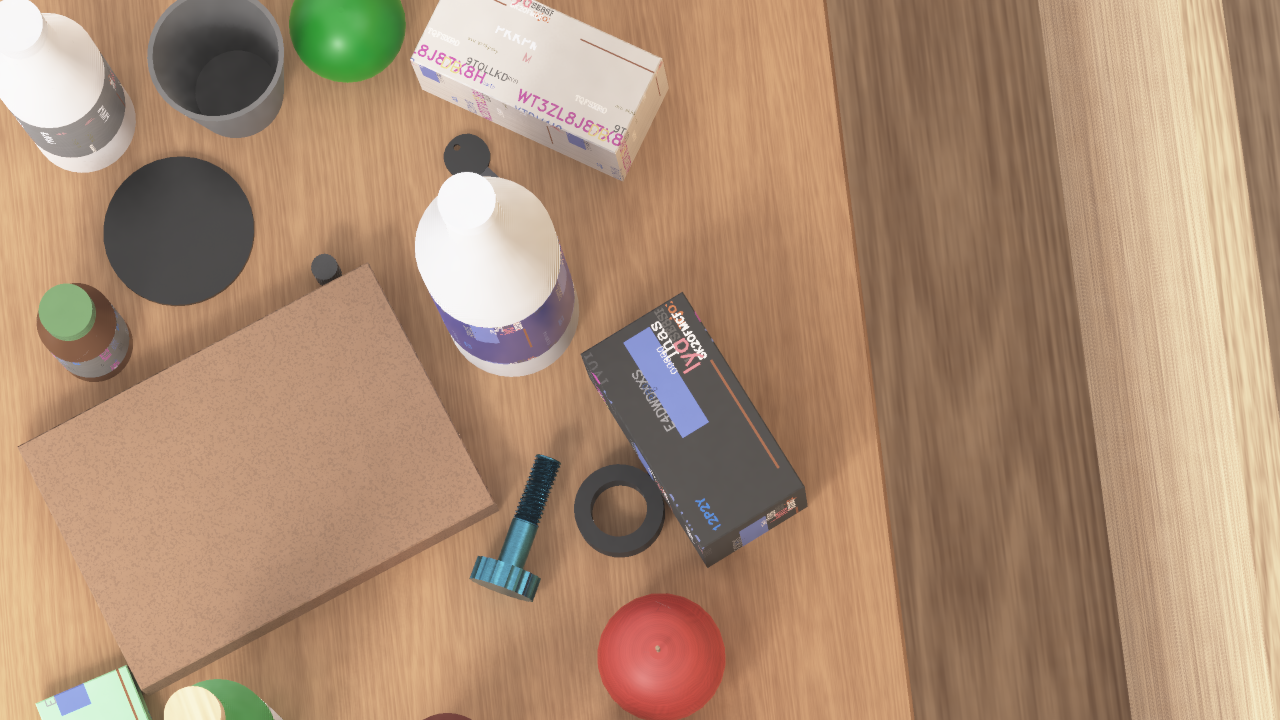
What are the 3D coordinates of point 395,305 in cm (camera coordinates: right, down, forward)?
(-14.0, -3.1, 296.8)

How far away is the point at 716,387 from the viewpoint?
2.873 meters

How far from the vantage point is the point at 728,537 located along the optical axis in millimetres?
2873

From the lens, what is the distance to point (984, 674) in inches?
140.44

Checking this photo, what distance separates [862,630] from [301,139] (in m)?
0.431

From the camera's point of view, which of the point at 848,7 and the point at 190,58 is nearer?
the point at 190,58

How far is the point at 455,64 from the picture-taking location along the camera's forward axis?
9.567ft

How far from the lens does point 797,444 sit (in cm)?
294.1

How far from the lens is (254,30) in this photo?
2954 millimetres

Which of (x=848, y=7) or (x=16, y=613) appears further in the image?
(x=848, y=7)

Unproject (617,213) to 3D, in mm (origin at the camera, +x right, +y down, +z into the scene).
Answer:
(-13, -84, 2971)

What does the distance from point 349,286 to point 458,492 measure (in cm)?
13.4

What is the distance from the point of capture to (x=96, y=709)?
9.560 ft

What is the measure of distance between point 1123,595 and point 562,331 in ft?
2.267

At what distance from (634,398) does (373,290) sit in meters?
0.173

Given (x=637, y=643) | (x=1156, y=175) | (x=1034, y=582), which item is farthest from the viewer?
(x=1034, y=582)

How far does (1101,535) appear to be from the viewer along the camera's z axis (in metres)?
3.580

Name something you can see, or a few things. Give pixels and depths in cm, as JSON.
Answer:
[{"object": "box", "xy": [543, 78], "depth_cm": 291.2}, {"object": "cap", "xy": [325, 269], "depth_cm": 295.0}]
